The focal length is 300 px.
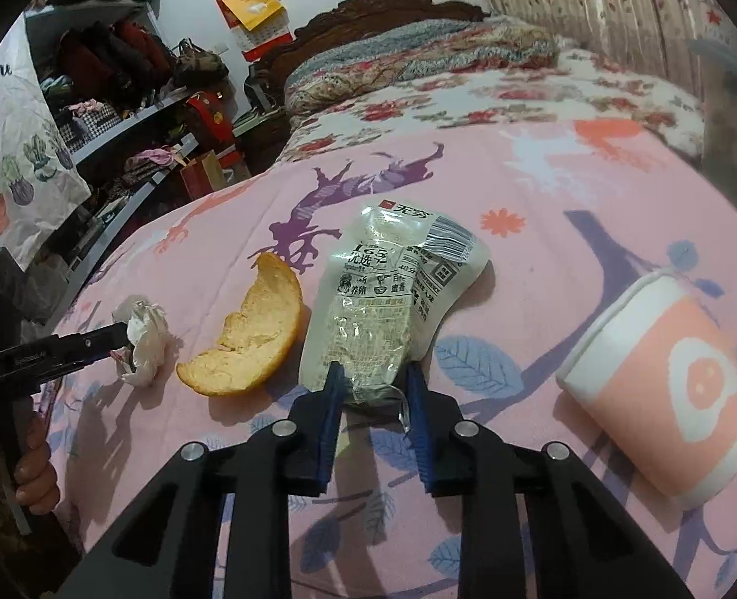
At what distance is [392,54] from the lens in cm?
126.4

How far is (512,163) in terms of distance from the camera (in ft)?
0.82

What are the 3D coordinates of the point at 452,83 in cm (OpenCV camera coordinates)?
(29.7, -77.3, 85.4)

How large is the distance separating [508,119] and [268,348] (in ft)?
2.03

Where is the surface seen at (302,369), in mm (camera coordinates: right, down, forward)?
(-31, 33, 139)

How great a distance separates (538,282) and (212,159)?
5.766 feet

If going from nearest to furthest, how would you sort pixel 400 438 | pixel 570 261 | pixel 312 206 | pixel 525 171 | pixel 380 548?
pixel 380 548, pixel 400 438, pixel 570 261, pixel 525 171, pixel 312 206

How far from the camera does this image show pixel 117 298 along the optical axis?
1.075 ft

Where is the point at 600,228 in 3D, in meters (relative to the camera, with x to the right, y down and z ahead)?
(0.158, -0.049, 0.159)

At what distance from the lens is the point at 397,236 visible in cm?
14.9

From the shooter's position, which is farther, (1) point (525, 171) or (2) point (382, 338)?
(1) point (525, 171)

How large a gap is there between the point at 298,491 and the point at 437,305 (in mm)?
106

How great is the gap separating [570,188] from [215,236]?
1.211ft

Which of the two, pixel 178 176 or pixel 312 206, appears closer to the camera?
pixel 312 206

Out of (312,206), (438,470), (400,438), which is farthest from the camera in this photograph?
(312,206)

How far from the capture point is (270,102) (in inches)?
67.24

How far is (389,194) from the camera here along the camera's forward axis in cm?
25.9

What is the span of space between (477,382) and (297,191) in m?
0.29

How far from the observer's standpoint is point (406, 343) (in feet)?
0.41

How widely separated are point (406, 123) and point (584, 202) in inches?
21.89

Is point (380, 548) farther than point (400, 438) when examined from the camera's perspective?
No

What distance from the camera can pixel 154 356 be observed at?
0.18m

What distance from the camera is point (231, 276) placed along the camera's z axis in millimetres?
243
